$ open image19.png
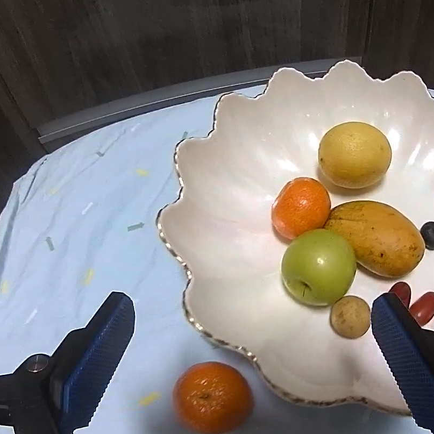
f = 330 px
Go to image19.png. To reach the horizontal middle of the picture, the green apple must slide left.
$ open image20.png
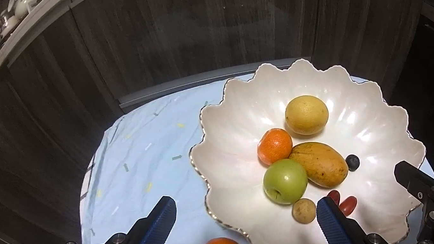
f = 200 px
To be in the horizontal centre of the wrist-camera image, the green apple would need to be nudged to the left.
